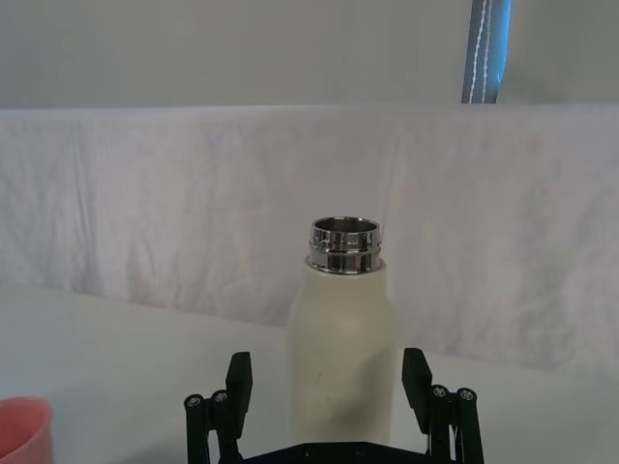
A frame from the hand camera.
Q1. Less than 1100 millimeters between the lens and pixel (478, 375)?
A1. Yep

Q2. Pixel (463, 99) nearer to the lens than pixel (481, 216)?
A2. Nope

Q3. For this image, determine the depth of pixel (479, 236). Measure in mm.
A3. 495

Q4. Which is nearest the camera out of pixel (151, 424) and pixel (527, 99)?
A4. pixel (151, 424)

Q5. Are the camera and pixel (491, 429) separated by more than 200 millimeters?
A5. Yep

